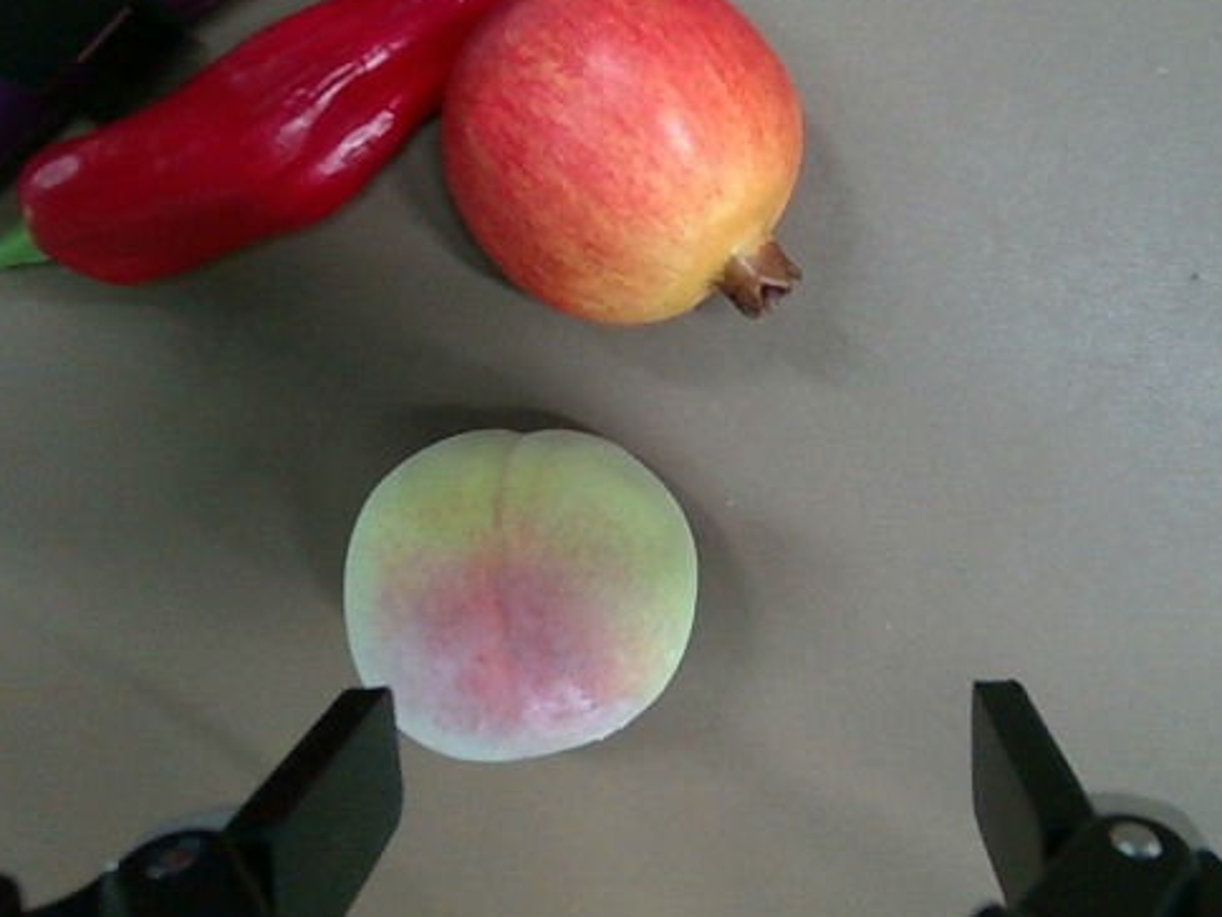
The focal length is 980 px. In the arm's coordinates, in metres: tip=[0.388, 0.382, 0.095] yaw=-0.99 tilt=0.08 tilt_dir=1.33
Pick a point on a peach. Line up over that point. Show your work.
Peach: pixel (521, 597)
Where the gripper would land: (728, 555)
Gap right in the image ~ -0.038 m
Gap up in the image ~ 0.008 m, after correcting for the viewing angle (in raw pixels, the point is below the landing spot)
Image right, in the arm's axes = (cos(yaw), sin(yaw)) = (cos(-0.99), sin(-0.99)) = (0.549, -0.836)
Image up, in the arm's axes = (-sin(yaw), cos(yaw)) = (0.836, 0.549)
Move = gap right * image right + gap up * image up = -0.038 * (0.549, -0.836) + 0.008 * (0.836, 0.549) = (-0.014, 0.036) m
Target = tip + move = (0.388, 0.382) + (-0.014, 0.036) = (0.374, 0.418) m
Length of the move = sqrt((-0.014)**2 + 0.036**2) = 0.039 m
Lined up to begin with (within 0.02 m)? 0.039 >= 0.02, so no
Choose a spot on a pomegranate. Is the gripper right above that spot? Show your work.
Pomegranate: pixel (622, 142)
Where the gripper would land: (728, 555)
Gap right in the image ~ -0.014 m
Gap up in the image ~ 0.098 m
Image right, in the arm's axes = (cos(yaw), sin(yaw)) = (cos(-0.99), sin(-0.99)) = (0.549, -0.836)
Image up, in the arm's axes = (-sin(yaw), cos(yaw)) = (0.836, 0.549)
Move = gap right * image right + gap up * image up = -0.014 * (0.549, -0.836) + 0.098 * (0.836, 0.549) = (0.074, 0.066) m
Target = tip + move = (0.388, 0.382) + (0.074, 0.066) = (0.462, 0.448) m
Length of the move = sqrt(0.074**2 + 0.066**2) = 0.099 m
Lined up (within 0.02 m)? 0.099 >= 0.02, so no
